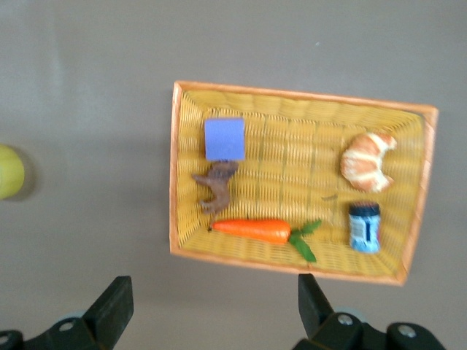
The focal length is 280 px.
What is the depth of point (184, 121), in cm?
44.5
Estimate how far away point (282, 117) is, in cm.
47.8
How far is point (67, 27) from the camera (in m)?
0.49
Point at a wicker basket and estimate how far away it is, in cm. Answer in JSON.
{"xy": [299, 133], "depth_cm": 48.2}
